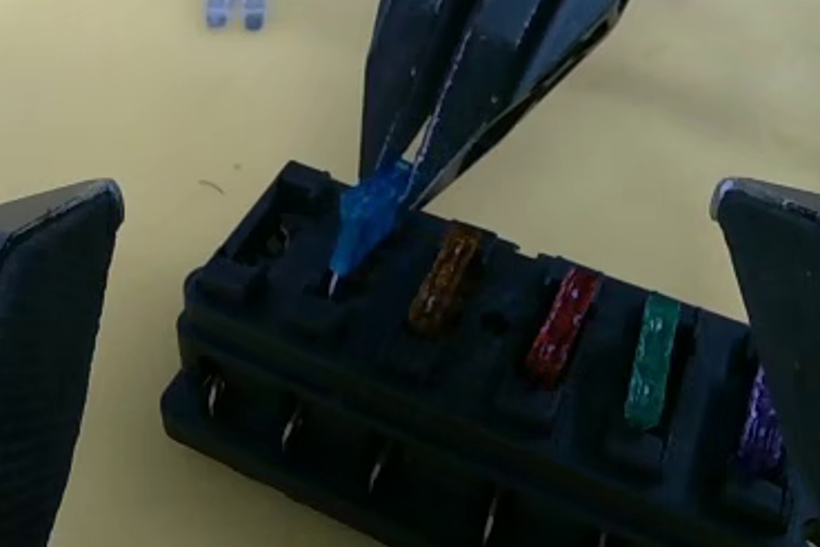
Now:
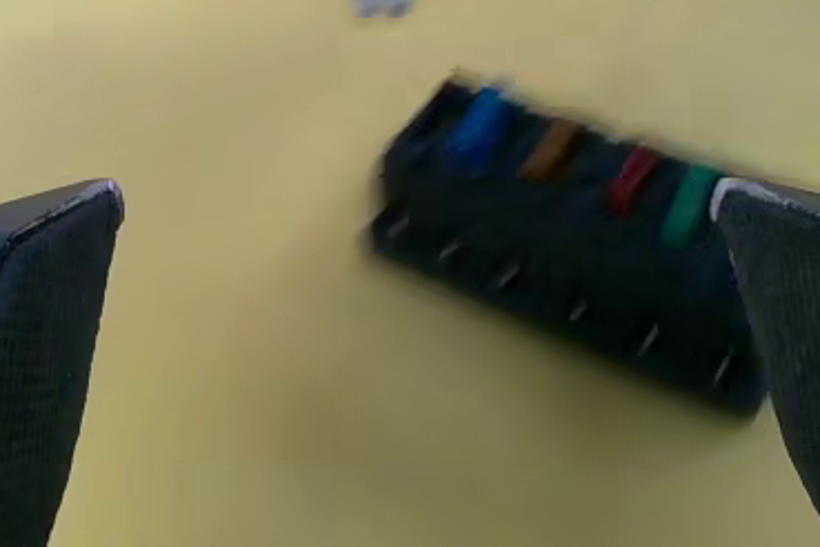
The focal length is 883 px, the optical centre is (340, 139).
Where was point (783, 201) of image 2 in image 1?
on the gripper
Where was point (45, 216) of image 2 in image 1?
on the gripper
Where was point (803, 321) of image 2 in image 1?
on the gripper
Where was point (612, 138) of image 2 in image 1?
[528, 252]
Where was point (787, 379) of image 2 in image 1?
on the gripper
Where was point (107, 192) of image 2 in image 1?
on the gripper
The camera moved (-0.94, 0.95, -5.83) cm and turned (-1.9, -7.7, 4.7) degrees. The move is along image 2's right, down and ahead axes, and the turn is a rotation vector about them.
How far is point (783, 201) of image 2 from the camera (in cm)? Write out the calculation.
Match in image 1: it moves with the camera, so can't triangulate
Depth by eye ~ 8.9 cm
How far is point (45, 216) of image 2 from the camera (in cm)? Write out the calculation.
Match in image 1: it moves with the camera, so can't triangulate
Depth by eye ~ 8.1 cm
